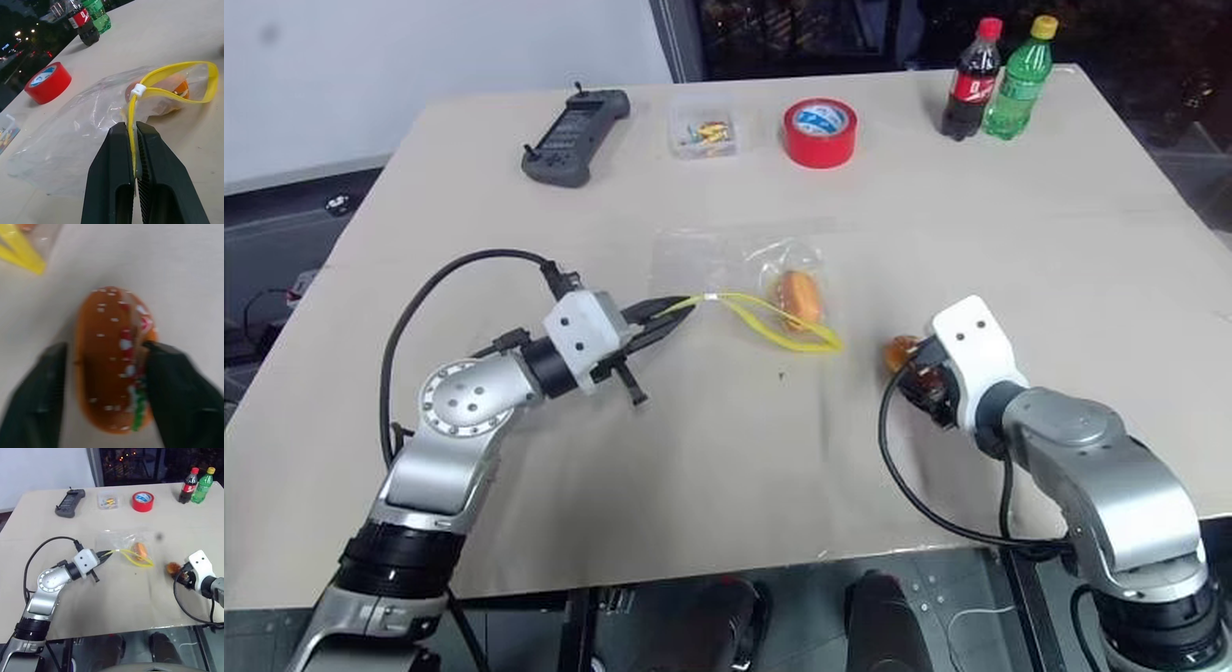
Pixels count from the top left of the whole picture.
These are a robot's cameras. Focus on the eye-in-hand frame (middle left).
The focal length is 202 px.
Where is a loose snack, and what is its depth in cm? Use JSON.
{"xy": [112, 356], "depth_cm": 9.0}
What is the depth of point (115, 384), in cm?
8.9
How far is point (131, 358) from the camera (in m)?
0.09
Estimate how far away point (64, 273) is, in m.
0.15
